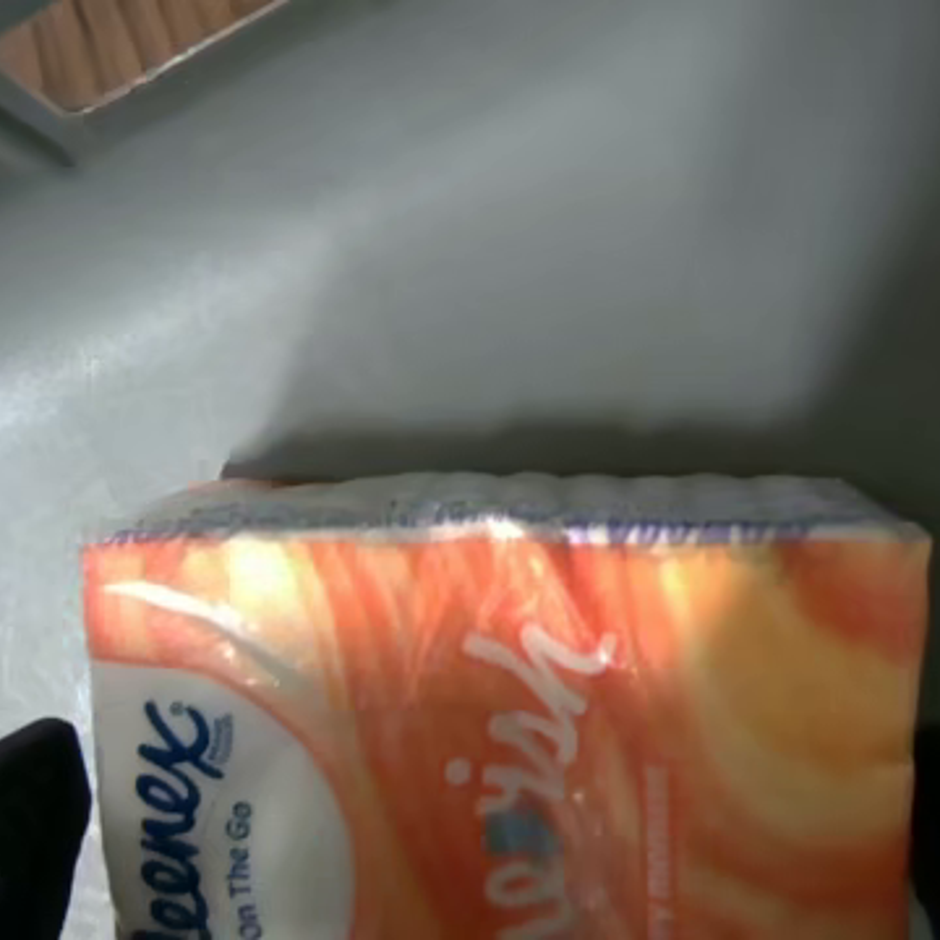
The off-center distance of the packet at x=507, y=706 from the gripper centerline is 3mm to the right.
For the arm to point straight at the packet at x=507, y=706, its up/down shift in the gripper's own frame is 24mm up.
